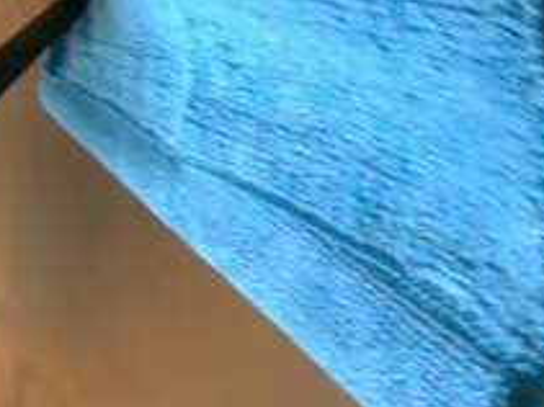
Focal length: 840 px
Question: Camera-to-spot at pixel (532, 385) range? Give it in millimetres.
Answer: 151

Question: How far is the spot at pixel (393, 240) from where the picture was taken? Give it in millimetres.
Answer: 181

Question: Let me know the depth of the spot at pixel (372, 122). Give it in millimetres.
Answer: 181

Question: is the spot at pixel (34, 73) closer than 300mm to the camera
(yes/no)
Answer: no

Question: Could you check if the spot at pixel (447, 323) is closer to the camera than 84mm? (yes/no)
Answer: no

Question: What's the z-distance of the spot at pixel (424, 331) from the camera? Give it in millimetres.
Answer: 171

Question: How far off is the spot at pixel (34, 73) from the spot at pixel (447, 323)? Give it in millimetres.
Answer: 356

